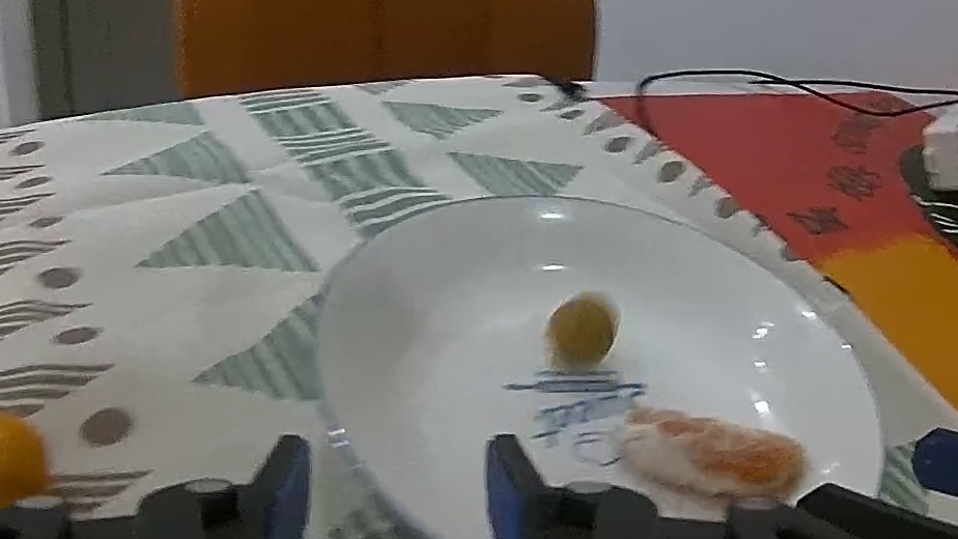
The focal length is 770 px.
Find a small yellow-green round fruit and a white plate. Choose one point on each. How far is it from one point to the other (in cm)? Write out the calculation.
Small yellow-green round fruit: at (584, 323), depth ≈ 28.9 cm
White plate: at (434, 314), depth ≈ 29.7 cm
Gap in the image plane ≈ 5.7 cm
Depth gap = 29.7 − 28.9 = 0.8 cm
Straight-line distance = √(gap in the image plane² + depth gap²) = √(5.7² + 0.8²) = 5.8 cm
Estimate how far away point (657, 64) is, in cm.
115.5
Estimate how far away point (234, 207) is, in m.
0.371
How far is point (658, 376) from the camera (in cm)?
29.7
